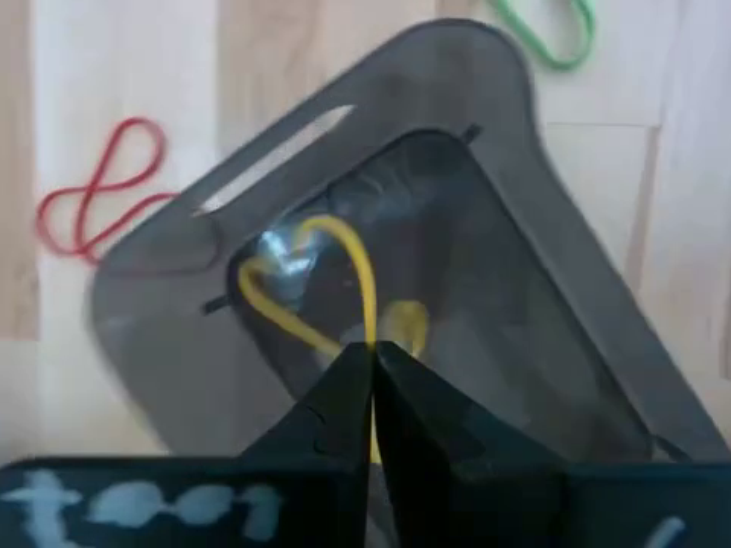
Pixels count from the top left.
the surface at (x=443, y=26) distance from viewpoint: 19.7 centimeters
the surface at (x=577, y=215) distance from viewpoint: 20.2 centimeters
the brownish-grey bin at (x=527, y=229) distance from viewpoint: 20.3 centimeters
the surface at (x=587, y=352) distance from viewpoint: 20.7 centimeters
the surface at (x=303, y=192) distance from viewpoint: 20.9 centimeters
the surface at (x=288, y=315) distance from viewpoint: 21.6 centimeters
